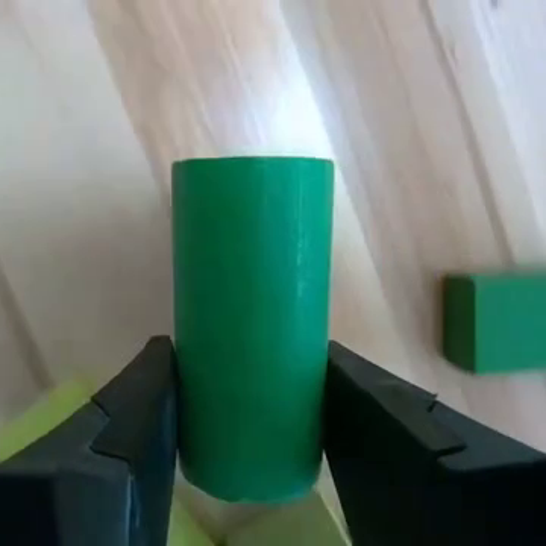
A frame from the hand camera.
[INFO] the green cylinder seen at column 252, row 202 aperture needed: 1.1 inches
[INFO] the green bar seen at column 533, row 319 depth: 4.4 inches
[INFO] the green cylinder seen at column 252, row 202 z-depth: 3.2 inches
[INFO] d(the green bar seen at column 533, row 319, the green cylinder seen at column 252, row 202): 3.1 inches
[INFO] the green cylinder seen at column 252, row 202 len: 2.4 inches
